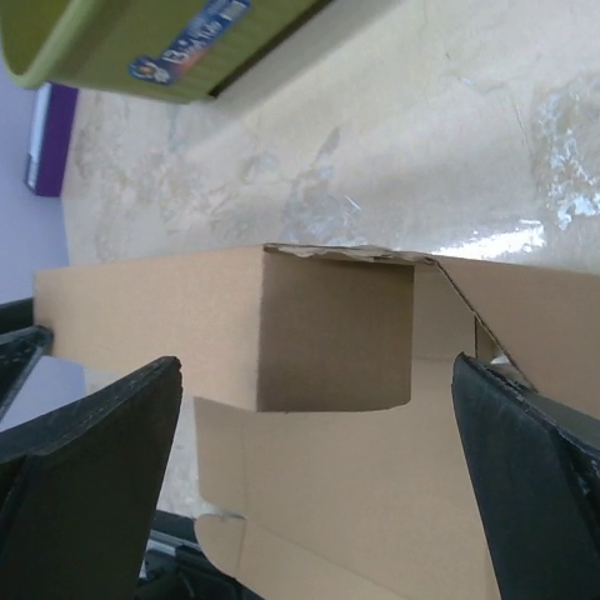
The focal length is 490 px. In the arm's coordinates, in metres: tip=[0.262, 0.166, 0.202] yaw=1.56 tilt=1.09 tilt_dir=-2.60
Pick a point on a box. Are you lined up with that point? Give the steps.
Box: at (318, 353)
Spot straight below the gripper: (409, 353)
Offset right in the picture ≈ -0.017 m
Offset up in the picture ≈ 0.002 m
Picture right, in the arm's axes = (cos(yaw), sin(yaw)) = (cos(1.56), sin(1.56)) = (0.011, 1.000)
Picture up, in the arm's axes = (-sin(yaw), cos(yaw)) = (-1.000, 0.011)
Move = offset right × picture right + offset up × picture up = -0.017 × (0.011, 1.000) + 0.002 × (-1.000, 0.011) = (-0.002, -0.017) m
New position = tip + move = (0.262, 0.166) + (-0.002, -0.017) = (0.260, 0.149) m
Distance to move = √((-0.002)² + (-0.017)²) = 0.017 m
Lined up (within 0.02 m)? 0.017 < 0.02, so yes
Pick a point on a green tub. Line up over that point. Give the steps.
Green tub: at (174, 50)
Spot straight below the gripper: (409, 353)
Offset right in the picture ≈ -0.238 m
Offset up in the picture ≈ 0.210 m
Picture right, in the arm's axes = (cos(yaw), sin(yaw)) = (cos(1.56), sin(1.56)) = (0.011, 1.000)
Picture up, in the arm's axes = (-sin(yaw), cos(yaw)) = (-1.000, 0.011)
Move = offset right × picture right + offset up × picture up = -0.238 × (0.011, 1.000) + 0.210 × (-1.000, 0.011) = (-0.213, -0.236) m
New position = tip + move = (0.262, 0.166) + (-0.213, -0.236) = (0.049, -0.070) m
Distance to move = √((-0.213)² + (-0.236)²) = 0.318 m
Already lined up (within 0.02 m)? 0.318 ≥ 0.02, so no
